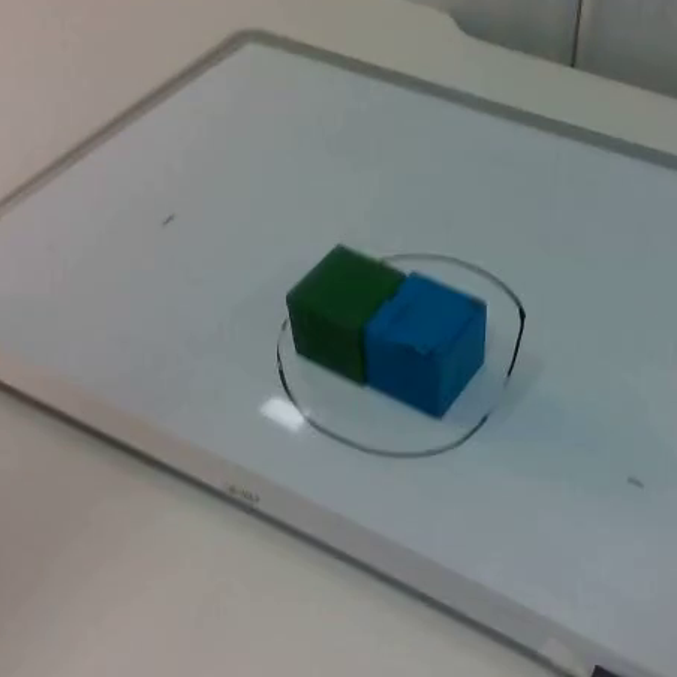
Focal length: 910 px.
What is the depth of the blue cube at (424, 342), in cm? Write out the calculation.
True size ≈ 6.7 cm
Edges: (397, 398), (451, 290)
Size in pixels = √((451 − 397)² + (398 − 290)²) = 121 px
Distance from the camera = focal length × true size ÷ size in pixels = 910 × 6.7 ÷ 121 = 50.4 cm
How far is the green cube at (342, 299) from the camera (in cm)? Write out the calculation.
True size ≈ 6.6 cm
Edges: (316, 361), (362, 255)
Size in pixels = √((362 − 316)² + (361 − 255)²) = 116 px
Distance from the camera = focal length × true size ÷ size in pixels = 910 × 6.6 ÷ 116 = 51.8 cm
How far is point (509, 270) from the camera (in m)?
0.59
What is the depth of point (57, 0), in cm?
83.9
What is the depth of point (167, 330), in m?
0.55
